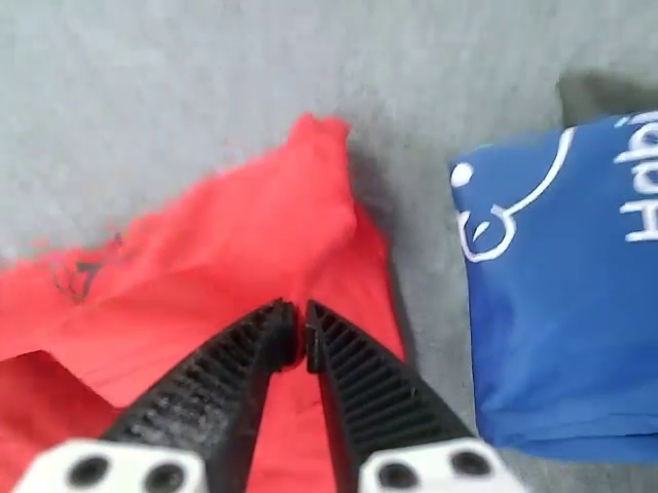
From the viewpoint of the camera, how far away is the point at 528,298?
200 mm

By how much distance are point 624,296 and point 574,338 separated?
25 mm

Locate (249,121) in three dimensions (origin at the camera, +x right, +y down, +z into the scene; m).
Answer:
(-0.048, -0.077, 0.301)

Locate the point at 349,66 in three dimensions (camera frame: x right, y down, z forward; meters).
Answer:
(0.016, -0.109, 0.290)

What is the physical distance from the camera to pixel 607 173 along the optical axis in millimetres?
194

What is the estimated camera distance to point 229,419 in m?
0.09

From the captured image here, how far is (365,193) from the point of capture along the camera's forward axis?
28.5cm

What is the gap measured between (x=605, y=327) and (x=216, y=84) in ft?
0.84

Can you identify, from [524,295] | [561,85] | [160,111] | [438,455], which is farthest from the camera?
[160,111]

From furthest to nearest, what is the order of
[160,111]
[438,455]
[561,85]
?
[160,111]
[561,85]
[438,455]

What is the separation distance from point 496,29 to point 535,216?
0.13 metres

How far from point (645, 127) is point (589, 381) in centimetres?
10.5

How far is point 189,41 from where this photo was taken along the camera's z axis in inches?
12.22

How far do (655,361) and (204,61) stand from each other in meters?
0.29

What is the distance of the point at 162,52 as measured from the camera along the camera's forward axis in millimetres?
314

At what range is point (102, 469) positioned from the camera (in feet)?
0.24

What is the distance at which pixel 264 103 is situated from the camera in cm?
30.0

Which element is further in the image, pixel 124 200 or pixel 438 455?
pixel 124 200

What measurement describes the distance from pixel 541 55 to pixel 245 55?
17.9 cm

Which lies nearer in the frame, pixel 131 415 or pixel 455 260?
pixel 131 415

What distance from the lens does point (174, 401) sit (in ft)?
0.30

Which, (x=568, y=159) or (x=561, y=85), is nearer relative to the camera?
(x=568, y=159)

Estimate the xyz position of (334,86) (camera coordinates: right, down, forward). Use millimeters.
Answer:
(7, -97, 291)
